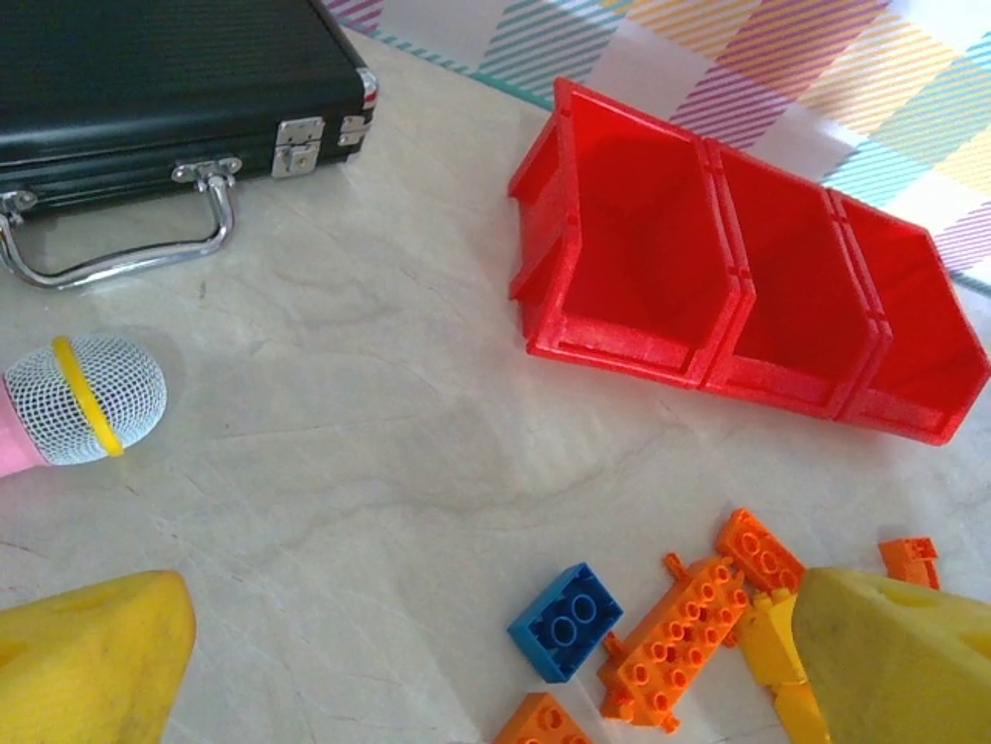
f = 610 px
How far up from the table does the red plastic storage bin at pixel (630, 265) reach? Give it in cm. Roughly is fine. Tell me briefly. I'd say 8 centimetres.
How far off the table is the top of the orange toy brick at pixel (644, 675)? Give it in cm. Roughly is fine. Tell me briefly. It reaches 2 centimetres.
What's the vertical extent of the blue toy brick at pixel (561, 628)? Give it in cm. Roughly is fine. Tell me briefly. It's 2 centimetres tall.
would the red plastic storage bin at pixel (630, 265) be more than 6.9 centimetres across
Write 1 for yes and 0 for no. 1
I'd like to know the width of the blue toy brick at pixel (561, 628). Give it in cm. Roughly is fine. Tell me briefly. I'd estimate 4 centimetres.
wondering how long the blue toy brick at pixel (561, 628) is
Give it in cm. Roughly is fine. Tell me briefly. Roughly 5 centimetres at its longest.
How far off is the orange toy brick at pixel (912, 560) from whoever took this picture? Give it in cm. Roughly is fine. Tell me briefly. I'd estimate 41 centimetres.
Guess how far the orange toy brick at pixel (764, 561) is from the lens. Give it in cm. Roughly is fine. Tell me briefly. 37 centimetres.
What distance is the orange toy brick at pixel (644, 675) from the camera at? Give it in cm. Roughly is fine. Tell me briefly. It's about 29 centimetres away.
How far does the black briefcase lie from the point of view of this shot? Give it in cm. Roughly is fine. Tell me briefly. About 26 centimetres from the camera.
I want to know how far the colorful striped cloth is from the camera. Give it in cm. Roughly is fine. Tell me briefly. Approximately 52 centimetres.
